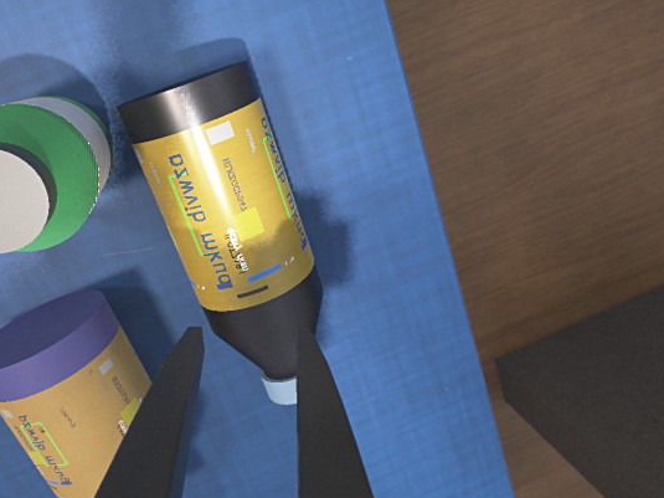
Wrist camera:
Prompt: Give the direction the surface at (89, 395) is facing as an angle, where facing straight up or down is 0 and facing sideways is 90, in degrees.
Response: 28°

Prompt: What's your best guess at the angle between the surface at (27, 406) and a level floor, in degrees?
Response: 16°

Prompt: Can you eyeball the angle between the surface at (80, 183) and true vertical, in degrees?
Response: 30°

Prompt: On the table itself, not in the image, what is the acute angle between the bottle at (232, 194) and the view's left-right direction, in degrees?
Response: 73°

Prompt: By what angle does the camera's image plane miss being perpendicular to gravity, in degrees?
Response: 25°

